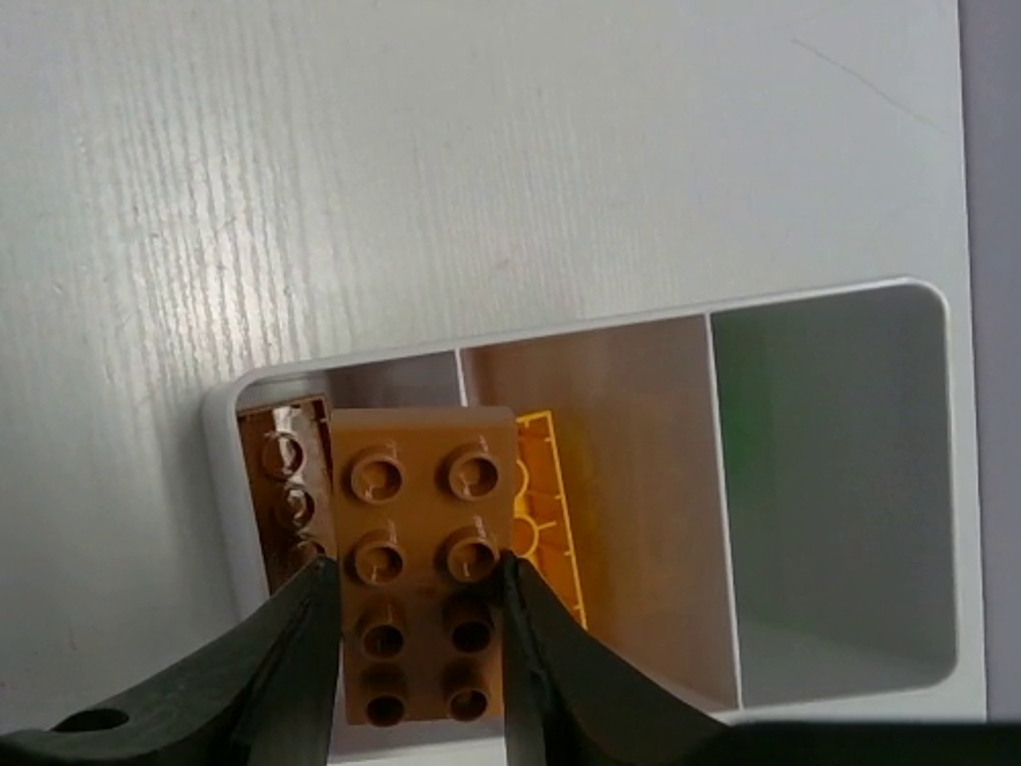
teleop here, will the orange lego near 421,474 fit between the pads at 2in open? Yes
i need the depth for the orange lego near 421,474 5.4in
